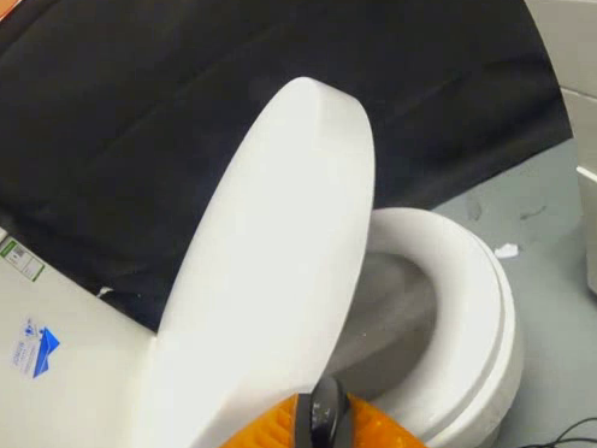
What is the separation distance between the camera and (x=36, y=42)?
0.738 metres

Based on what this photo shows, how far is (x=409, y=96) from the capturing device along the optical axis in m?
1.054

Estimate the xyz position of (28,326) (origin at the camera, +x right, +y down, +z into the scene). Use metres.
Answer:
(-0.385, 0.162, 0.429)

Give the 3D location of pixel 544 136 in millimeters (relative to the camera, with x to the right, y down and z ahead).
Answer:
(862, -361, 1135)

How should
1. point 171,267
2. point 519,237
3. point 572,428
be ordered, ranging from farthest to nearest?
point 171,267 → point 519,237 → point 572,428

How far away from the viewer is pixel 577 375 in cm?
52.1

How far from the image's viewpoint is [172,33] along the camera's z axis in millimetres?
834

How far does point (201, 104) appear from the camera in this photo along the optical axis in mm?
982

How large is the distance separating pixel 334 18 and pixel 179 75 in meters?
0.436

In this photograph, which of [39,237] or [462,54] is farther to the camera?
[39,237]

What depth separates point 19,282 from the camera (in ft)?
1.523

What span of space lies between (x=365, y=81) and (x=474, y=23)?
40.4 cm

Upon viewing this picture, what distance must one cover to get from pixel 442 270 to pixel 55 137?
1.080 metres

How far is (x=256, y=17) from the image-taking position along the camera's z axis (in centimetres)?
84.9

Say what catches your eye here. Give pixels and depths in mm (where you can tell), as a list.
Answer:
- tank [21,358]: 382 mm
- seat [470,334]
- toilet lid [272,273]

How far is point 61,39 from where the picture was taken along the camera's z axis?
2.490 ft

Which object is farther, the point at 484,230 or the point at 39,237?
the point at 39,237

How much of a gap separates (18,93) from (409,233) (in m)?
1.094
